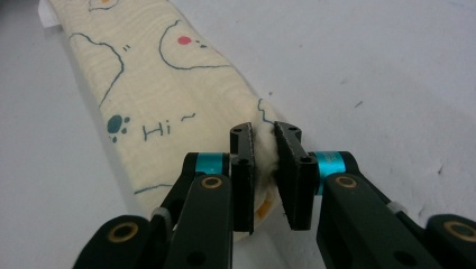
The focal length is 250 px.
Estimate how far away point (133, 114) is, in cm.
12.5
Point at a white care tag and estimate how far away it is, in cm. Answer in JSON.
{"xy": [48, 18], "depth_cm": 22.8}
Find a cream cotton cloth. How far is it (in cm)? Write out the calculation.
Location: (174, 95)
Opposite edges: (108, 131), (238, 75)
Apparent size = sqrt((238 - 108)**2 + (131 - 75)**2) = 142 px
True size ~ 7.3 cm
Depth = focal length * true size / apparent size = 250 * 7.3 / 142 = 12.9 cm
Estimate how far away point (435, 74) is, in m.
0.11
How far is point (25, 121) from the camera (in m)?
0.18
